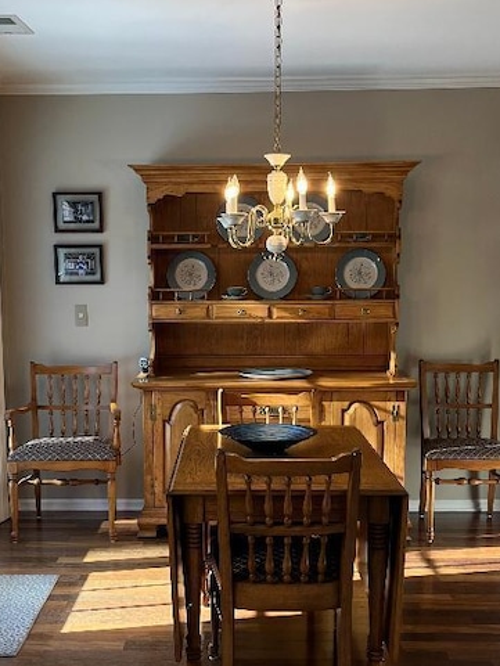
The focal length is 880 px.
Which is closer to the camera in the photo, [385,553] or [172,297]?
[385,553]

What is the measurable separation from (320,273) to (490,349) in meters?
1.13

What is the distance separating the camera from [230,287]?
5.35 m

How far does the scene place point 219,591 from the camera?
317cm

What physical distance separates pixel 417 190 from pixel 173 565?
3082mm

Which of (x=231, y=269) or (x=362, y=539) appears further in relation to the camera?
(x=231, y=269)

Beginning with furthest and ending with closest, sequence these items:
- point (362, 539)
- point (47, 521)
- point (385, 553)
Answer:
point (47, 521), point (362, 539), point (385, 553)

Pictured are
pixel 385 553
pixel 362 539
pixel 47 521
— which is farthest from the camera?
pixel 47 521

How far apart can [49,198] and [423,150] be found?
88.6 inches

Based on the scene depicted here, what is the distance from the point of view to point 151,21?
13.1ft

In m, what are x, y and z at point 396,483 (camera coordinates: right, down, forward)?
(0.50, 0.51, 2.98)

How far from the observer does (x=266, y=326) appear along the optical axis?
17.7 ft

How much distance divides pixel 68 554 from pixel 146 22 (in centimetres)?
266

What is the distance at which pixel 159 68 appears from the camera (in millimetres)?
4970

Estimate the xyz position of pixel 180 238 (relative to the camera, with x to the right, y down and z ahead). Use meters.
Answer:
(-0.41, -0.56, 5.28)

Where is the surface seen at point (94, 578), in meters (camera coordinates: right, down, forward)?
(-0.76, 1.21, 4.23)

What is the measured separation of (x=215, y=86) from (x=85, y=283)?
1.39 metres

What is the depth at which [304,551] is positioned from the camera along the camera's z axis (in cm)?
282

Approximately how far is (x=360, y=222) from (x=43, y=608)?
2.92 meters

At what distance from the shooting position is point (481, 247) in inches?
212

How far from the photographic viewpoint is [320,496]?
287cm

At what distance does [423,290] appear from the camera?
5.38 metres

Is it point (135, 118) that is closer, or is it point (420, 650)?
point (420, 650)
